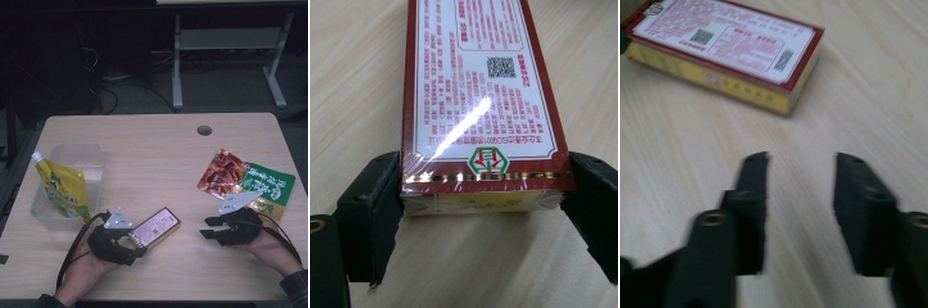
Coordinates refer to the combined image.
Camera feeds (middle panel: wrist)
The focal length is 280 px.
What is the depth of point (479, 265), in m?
0.112
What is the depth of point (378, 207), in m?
0.069
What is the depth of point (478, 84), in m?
0.094
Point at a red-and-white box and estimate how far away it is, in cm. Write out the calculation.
Pixel: (479, 90)
Endpoints: (404, 108), (557, 108)
Apparent size = 557 - 404 = 153 px
Real size ≈ 4.9 cm
Depth = focal length * real size / apparent size = 280 * 4.9 / 153 = 9.0 cm
